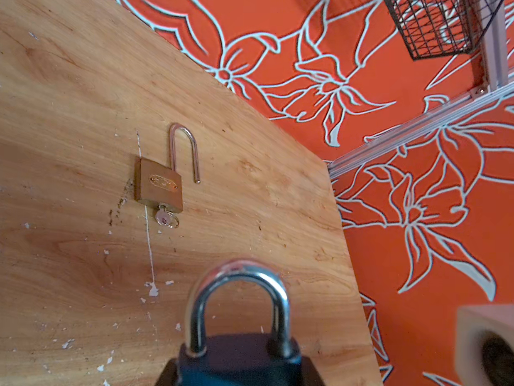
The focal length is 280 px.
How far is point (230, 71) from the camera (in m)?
0.535
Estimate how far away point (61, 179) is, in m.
0.253
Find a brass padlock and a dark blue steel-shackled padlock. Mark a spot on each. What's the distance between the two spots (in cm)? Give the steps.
Brass padlock: at (159, 183), depth: about 31.3 cm
Dark blue steel-shackled padlock: at (239, 370), depth: about 8.0 cm
Gap in the image plane: about 11.4 cm
Depth gap = 31.3 - 8.0 = 23.3 cm
Total distance = sqrt(gap in the image plane^2 + depth gap^2) = sqrt(11.4^2 + 23.3^2) = 25.9 cm
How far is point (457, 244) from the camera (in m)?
0.618
